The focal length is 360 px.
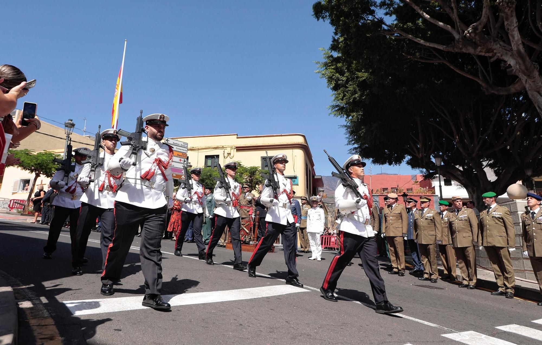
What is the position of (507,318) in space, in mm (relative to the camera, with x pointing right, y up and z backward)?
(3417, -2121, -5238)

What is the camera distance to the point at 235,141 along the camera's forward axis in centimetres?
4022

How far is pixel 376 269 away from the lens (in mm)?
4855

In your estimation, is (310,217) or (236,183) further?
(310,217)

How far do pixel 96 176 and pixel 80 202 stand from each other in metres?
0.87

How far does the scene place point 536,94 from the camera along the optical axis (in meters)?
9.80

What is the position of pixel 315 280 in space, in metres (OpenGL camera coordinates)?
(0.86, -2.08, -6.98)

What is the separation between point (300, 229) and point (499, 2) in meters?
9.64

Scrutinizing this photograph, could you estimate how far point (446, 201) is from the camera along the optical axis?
9609 millimetres

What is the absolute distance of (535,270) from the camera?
7.05 meters

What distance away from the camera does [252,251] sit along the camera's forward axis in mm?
11758

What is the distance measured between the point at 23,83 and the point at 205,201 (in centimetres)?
777

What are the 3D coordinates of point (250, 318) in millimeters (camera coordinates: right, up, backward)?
(-209, -1516, -3752)

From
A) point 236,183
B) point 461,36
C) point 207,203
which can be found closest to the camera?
point 236,183

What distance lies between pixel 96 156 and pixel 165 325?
355cm

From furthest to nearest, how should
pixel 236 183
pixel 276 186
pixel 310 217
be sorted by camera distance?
pixel 310 217, pixel 236 183, pixel 276 186

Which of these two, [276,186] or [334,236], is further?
[334,236]

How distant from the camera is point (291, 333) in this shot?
3.44 meters

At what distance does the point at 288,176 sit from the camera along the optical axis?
1478 inches

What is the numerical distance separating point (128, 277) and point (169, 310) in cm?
193

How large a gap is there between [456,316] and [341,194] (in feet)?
7.62

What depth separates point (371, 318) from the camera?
4352 mm

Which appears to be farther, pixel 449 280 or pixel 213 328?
pixel 449 280
